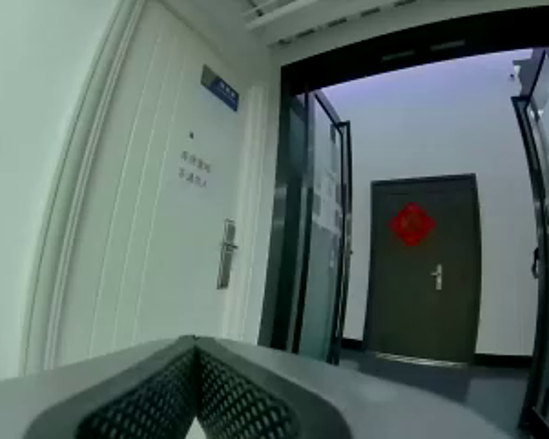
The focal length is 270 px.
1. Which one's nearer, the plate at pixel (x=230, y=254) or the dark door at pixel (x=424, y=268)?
The plate.
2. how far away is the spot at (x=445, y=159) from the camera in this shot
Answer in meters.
3.601 meters.
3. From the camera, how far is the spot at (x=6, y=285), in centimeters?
45.4 centimeters.
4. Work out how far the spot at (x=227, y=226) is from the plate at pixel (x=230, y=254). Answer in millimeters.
136 millimeters.
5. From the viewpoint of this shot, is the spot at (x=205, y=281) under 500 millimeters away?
No.
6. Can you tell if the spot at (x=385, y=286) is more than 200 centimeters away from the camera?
Yes.
